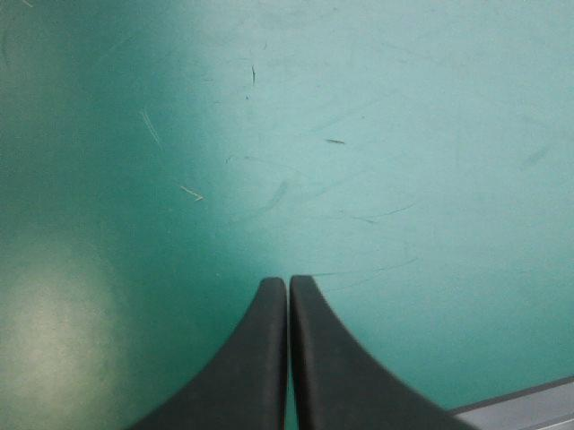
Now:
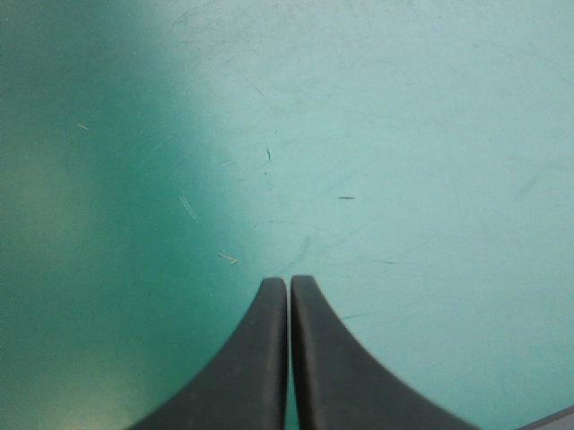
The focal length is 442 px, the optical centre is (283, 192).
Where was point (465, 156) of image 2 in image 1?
[478, 110]
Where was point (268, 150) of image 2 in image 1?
[254, 69]
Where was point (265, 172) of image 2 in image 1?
[247, 96]
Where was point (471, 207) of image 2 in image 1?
[471, 171]
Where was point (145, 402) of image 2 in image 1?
[84, 339]
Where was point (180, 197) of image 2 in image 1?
[142, 112]
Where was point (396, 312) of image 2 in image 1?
[369, 275]
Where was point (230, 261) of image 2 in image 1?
[195, 197]
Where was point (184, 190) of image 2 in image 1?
[147, 104]
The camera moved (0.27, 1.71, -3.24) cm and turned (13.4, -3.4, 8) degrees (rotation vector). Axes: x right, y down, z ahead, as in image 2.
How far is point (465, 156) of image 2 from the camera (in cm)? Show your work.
Match in image 1: (478, 110)
Lens distortion: small
Corrected for the turn = (478, 110) rotated by (-13.4, 3.4, -8) degrees = (499, 185)
Shift in x = 499 - 465 = 34 px
Pixels from centre = 499 - 283 = 216 px
Depth = (focal length * move right - pixels from centre * move ahead) / shift = (442 * 0.27 - 216 * (-3.24)) / 34 = (119.34 - (-699.84)) / 34 = 819.18 / 34 = 24.1 cm
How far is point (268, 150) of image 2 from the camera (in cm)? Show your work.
Match in image 1: (254, 69)
Lens distortion: small
Corrected for the turn = (254, 69) rotated by (-13.4, 3.4, -8) degrees = (272, 178)
Shift in y = 178 - 150 = 28 px
Pixels from centre = 178 - 192 = -14 px
Depth = (focal length * move down - pixels from centre * move ahead) / shift = (442 * 1.71 - (-14) * (-3.24)) / 28 = (755.82 - 45.36) / 28 = 710.46 / 28 = 25.4 cm
